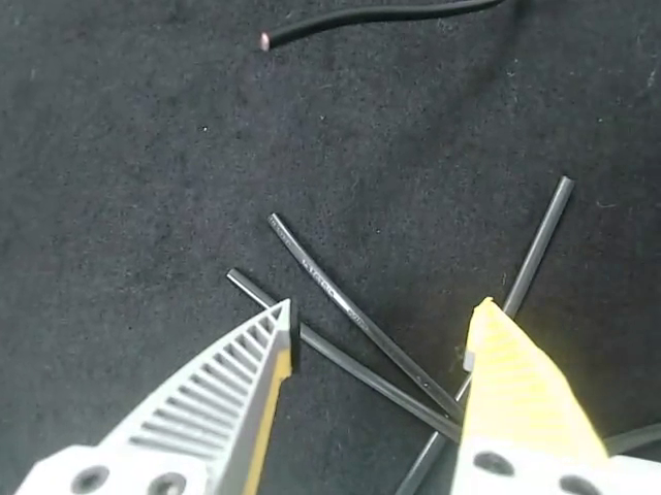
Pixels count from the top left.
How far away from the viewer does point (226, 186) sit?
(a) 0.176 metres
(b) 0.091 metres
(a)
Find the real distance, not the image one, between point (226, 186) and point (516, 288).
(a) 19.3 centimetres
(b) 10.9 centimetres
(b)
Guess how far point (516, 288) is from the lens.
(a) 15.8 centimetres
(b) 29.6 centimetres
(a)
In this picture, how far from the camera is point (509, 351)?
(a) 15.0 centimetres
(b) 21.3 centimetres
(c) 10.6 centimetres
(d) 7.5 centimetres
(c)
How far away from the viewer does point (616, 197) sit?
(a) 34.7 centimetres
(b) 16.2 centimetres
(b)
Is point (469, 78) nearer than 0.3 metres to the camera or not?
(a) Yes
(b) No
(a)
